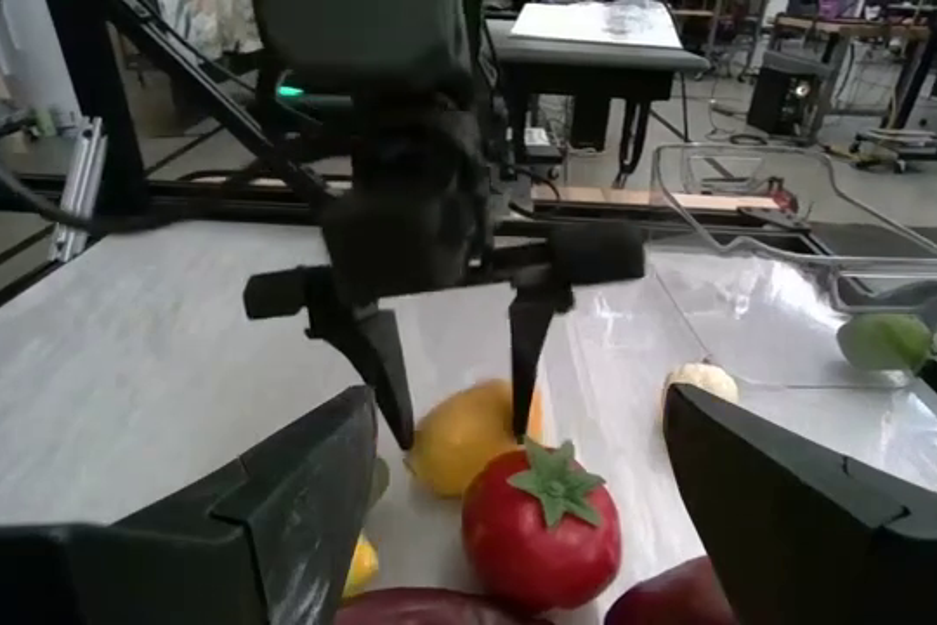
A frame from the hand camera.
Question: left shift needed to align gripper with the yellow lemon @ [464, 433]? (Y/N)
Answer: Y

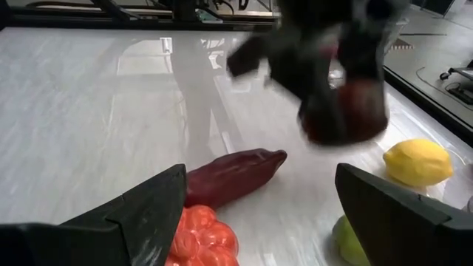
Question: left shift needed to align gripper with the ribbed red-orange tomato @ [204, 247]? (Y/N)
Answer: Y

